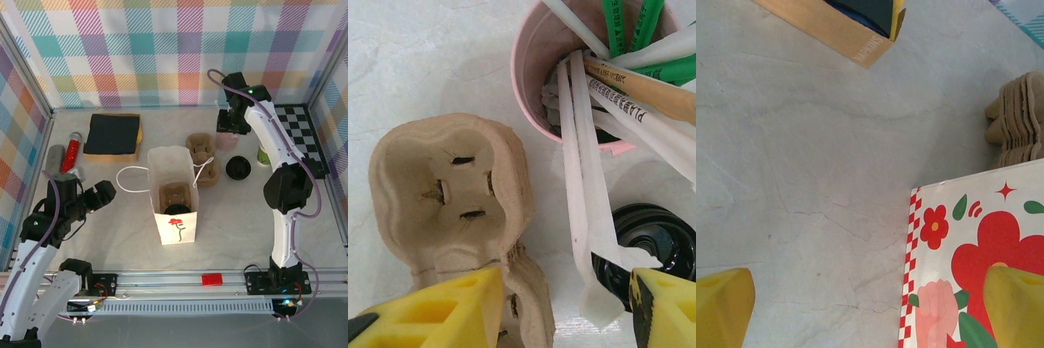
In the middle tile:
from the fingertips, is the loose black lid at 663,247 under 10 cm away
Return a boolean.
false
